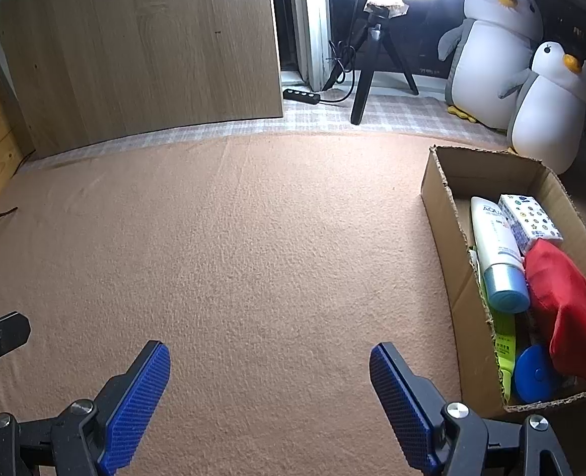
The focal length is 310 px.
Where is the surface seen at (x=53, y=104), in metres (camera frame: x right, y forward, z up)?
(-0.462, 0.437, 0.279)

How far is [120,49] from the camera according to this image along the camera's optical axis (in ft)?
1.262

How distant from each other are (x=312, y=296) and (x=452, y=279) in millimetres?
124

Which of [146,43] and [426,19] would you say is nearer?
[146,43]

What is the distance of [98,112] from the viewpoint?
45.7cm

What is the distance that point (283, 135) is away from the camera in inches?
16.86

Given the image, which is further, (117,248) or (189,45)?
(189,45)

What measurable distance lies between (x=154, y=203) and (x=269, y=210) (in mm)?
149

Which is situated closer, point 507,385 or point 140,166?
point 507,385

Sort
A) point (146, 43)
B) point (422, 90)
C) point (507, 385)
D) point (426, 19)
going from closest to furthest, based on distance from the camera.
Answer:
point (507, 385) → point (146, 43) → point (426, 19) → point (422, 90)

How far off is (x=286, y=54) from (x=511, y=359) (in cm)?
58.9

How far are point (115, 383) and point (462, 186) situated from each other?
36.4cm

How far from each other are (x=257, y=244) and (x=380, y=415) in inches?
7.60

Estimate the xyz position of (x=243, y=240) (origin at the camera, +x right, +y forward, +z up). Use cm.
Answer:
(-5.0, 30.9, -0.2)

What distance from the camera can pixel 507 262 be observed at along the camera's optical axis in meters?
0.217

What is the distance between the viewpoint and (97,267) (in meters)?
0.300

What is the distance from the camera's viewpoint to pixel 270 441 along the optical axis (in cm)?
18.8

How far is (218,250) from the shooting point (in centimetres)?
30.4

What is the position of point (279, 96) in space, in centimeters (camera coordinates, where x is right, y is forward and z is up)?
(-1.8, 44.7, 22.0)

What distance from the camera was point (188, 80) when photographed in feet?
1.411

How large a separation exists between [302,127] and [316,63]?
0.491ft

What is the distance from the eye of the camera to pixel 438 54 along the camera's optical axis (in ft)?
1.561

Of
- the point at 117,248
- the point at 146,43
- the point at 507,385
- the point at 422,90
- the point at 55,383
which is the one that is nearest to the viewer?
the point at 507,385
